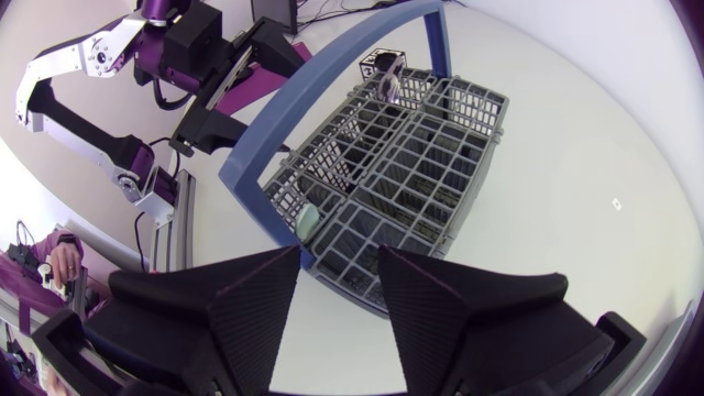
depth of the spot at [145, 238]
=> ~1117 mm.
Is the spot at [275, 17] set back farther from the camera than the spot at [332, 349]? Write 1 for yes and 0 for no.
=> 1
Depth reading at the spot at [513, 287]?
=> ~52 mm.
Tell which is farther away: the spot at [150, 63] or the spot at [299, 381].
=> The spot at [299, 381].
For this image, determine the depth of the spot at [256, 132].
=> ~99 mm.
